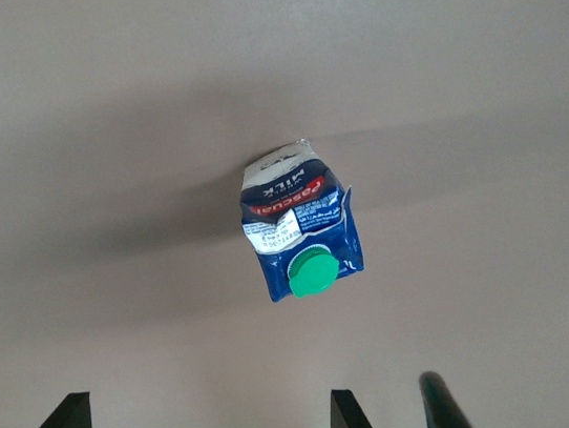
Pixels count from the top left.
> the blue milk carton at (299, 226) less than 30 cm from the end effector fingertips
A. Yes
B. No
A
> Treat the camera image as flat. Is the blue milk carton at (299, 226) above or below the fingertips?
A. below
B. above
B
